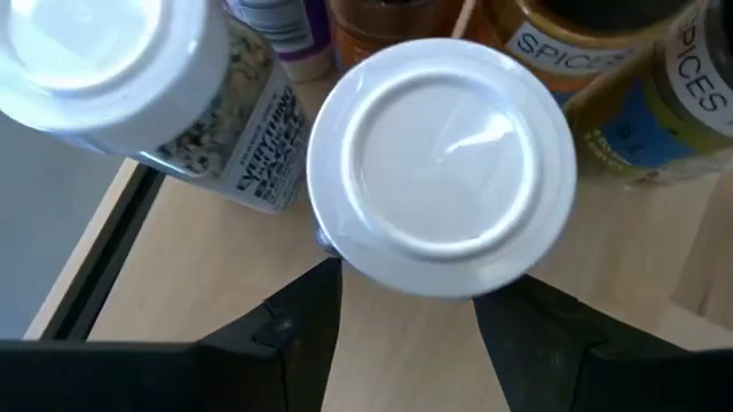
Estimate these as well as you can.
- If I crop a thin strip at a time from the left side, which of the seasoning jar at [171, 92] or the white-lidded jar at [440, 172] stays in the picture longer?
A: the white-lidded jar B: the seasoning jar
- A
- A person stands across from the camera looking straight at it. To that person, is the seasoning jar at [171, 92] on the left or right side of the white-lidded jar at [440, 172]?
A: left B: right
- B
